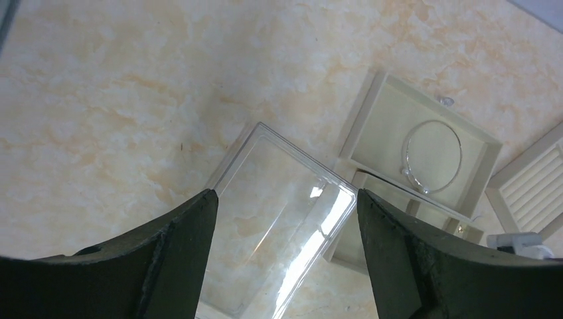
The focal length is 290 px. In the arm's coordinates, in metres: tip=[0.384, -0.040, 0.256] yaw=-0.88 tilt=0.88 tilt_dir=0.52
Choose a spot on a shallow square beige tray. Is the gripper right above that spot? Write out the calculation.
Shallow square beige tray: pixel (398, 107)
Where the gripper would land: (249, 171)
Offset right in the image ~ 0.216 m
Offset up in the image ~ 0.092 m
Image right, in the arm's axes = (cos(yaw), sin(yaw)) = (cos(-0.88), sin(-0.88)) = (0.637, -0.771)
Image up, in the arm's axes = (-sin(yaw), cos(yaw)) = (0.771, 0.637)
Move = offset right * image right + offset up * image up = 0.216 * (0.637, -0.771) + 0.092 * (0.771, 0.637) = (0.209, -0.108) m
New position = tip + move = (0.384, -0.040) + (0.209, -0.108) = (0.593, -0.148) m
Distance to move = sqrt(0.209**2 + (-0.108)**2) = 0.235 m
Lined up (within 0.02 m)? 0.235 >= 0.02, so no
